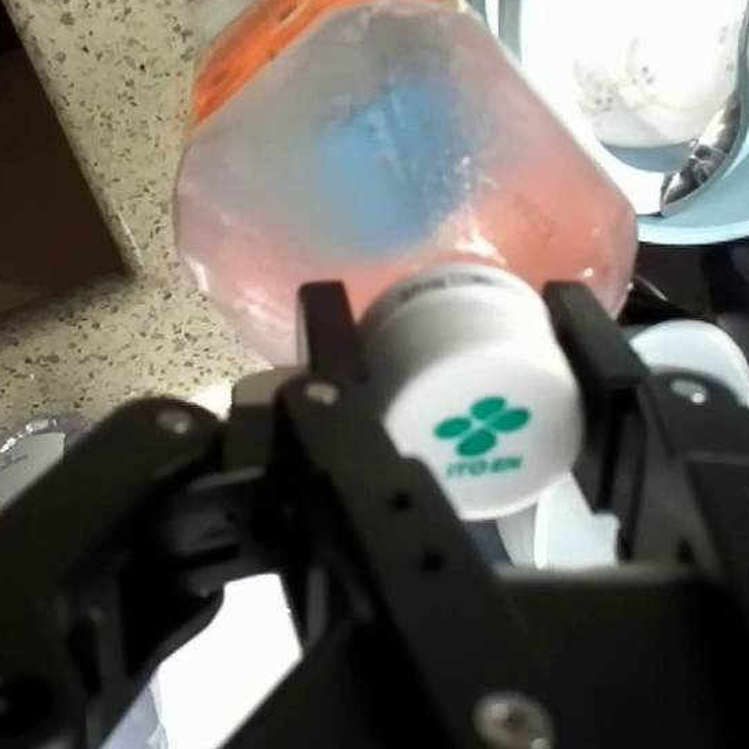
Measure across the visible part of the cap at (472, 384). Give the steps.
True size ≈ 3.8 cm
Opposite edges: (424, 272), (525, 506)
Apparent size = √((525 - 424)² + (506 - 272)²) = 255 px
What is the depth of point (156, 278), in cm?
47.6
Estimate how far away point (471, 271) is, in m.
0.151
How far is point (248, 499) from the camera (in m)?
0.118
